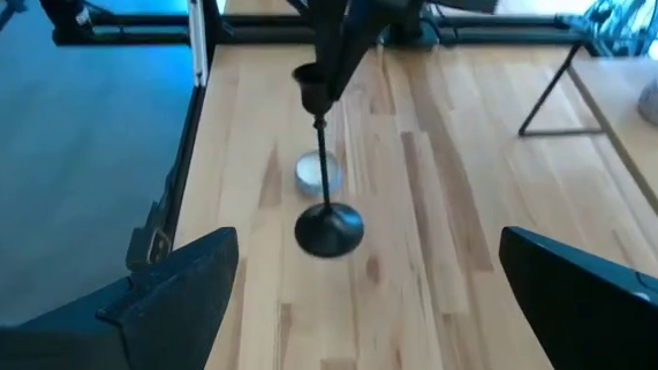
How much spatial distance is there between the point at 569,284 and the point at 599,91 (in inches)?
18.98

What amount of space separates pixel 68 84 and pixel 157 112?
527 millimetres

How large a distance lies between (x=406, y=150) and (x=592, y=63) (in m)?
0.273

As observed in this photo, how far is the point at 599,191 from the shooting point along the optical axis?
54.0cm

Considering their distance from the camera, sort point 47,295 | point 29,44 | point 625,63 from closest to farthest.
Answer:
point 625,63, point 47,295, point 29,44

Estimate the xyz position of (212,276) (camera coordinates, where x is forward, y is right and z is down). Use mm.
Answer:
(90, -28, 22)

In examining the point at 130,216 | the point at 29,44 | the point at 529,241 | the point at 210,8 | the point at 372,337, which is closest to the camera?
the point at 529,241

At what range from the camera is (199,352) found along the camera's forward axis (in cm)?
8.6

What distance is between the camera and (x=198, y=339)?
8.5 cm

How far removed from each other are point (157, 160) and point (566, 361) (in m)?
1.734

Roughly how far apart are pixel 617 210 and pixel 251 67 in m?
0.640

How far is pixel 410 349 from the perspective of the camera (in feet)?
1.375

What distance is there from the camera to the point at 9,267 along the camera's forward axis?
135.5cm

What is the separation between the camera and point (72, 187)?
154.3 centimetres

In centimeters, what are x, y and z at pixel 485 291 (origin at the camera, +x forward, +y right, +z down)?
(45.6, 19.5, 13.2)

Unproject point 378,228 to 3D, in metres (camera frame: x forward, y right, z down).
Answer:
(0.503, 0.068, 0.059)

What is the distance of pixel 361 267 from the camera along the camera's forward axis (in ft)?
1.551

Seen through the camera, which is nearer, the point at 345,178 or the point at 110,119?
the point at 345,178

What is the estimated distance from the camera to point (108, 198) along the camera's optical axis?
1512 mm

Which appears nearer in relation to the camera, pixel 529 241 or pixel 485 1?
pixel 529 241

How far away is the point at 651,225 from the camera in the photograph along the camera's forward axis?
50.8 cm

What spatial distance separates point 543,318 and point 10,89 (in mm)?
2447

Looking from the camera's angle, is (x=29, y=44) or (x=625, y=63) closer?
(x=625, y=63)
